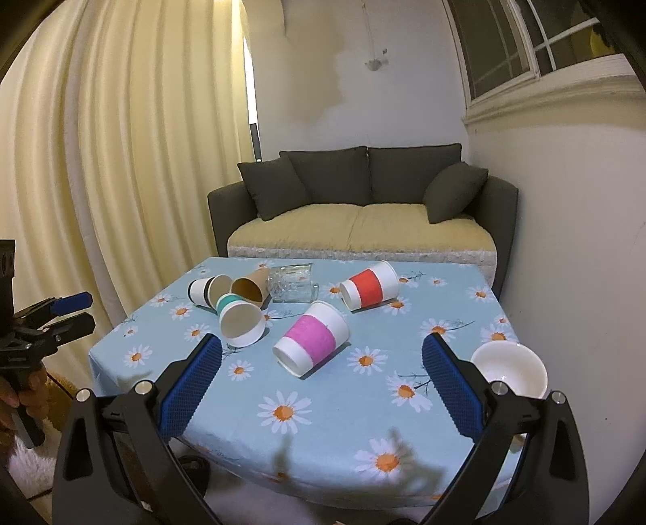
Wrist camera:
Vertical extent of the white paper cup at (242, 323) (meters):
0.072
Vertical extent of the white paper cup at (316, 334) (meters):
0.068
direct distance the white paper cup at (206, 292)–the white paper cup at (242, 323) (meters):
0.124
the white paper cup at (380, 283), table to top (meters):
0.066
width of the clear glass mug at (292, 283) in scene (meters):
0.085
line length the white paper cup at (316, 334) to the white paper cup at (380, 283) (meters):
0.164
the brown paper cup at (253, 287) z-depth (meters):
0.471
